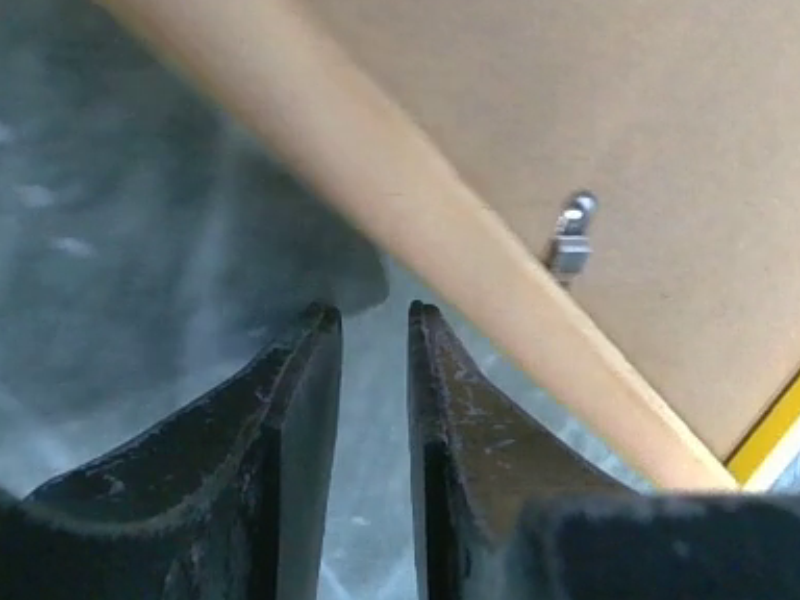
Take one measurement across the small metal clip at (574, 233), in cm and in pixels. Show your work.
Real size: about 1.7 cm
Edge pixels: (558, 278), (590, 194)
Size in the image = sqrt((590 - 558)^2 + (278 - 194)^2) = 90 px
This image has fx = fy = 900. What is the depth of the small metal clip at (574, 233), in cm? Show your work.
Distance = focal length * real size / size in the image = 900 * 1.7 / 90 = 17.0 cm
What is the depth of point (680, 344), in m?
0.216
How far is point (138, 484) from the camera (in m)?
0.074
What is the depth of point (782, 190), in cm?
21.0
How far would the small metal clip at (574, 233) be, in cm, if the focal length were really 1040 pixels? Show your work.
Distance = focal length * real size / size in the image = 1040 * 1.7 / 90 = 19.6 cm
